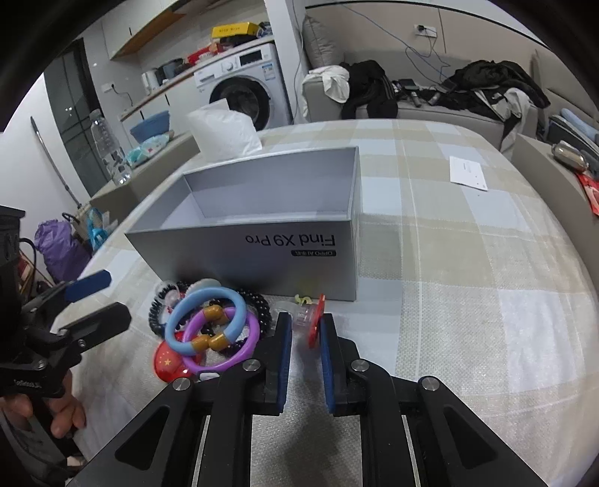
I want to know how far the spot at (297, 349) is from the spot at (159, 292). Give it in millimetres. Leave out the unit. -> 133
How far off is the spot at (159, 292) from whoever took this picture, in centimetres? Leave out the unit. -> 17.2
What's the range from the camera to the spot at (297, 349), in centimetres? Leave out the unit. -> 12.9
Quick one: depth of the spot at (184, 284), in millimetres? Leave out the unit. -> 174
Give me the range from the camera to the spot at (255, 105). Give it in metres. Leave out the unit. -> 1.205
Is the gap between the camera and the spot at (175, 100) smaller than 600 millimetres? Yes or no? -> no
